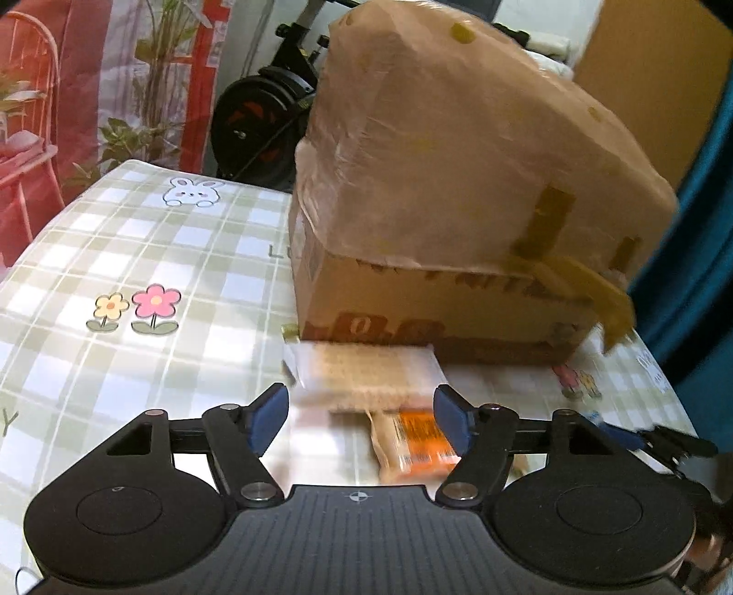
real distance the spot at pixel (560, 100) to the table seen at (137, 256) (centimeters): 33
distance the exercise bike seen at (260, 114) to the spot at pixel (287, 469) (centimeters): 117
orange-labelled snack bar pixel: (412, 439)
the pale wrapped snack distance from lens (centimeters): 21
